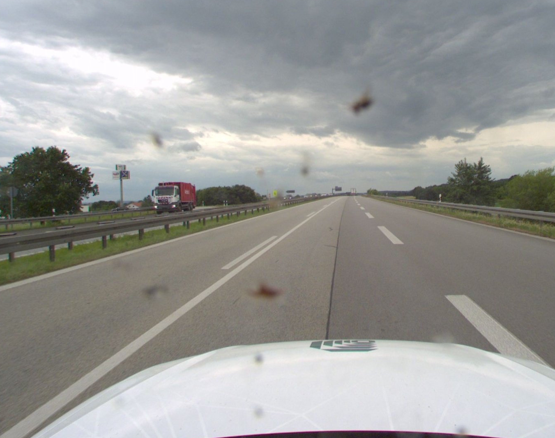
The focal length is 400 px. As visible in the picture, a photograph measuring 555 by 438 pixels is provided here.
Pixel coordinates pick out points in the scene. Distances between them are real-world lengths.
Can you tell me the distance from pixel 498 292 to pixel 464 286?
0.53m

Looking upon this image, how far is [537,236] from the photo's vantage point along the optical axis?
11.5m

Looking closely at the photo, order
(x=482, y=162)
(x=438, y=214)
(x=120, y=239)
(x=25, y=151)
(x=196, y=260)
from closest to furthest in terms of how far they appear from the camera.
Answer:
(x=196, y=260), (x=120, y=239), (x=438, y=214), (x=482, y=162), (x=25, y=151)

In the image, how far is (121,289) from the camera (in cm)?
682

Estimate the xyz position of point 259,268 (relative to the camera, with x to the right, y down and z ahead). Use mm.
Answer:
(-297, 944, 8025)

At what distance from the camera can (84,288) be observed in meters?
6.88

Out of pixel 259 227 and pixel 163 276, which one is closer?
pixel 163 276

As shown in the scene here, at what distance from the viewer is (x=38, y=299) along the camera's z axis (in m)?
6.33

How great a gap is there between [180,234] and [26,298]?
28.6 ft

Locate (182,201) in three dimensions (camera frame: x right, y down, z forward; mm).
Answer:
(-10466, -2058, 47883)

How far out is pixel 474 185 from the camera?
38.5 metres

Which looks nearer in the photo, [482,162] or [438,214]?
[438,214]

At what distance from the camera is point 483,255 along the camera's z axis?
8762 mm

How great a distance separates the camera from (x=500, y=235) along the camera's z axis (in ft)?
39.4

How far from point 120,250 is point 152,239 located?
6.95ft

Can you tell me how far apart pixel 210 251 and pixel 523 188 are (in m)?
22.3

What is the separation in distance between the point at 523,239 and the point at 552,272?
508 cm

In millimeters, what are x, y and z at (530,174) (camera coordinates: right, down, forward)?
(15573, -2644, 22324)

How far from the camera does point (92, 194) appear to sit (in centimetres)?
5928

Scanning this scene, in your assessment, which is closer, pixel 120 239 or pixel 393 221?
pixel 120 239

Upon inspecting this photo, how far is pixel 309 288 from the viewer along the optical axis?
618 centimetres

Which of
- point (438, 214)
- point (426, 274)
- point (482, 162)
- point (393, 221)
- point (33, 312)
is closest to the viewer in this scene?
point (33, 312)

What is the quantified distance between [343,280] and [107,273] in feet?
14.6
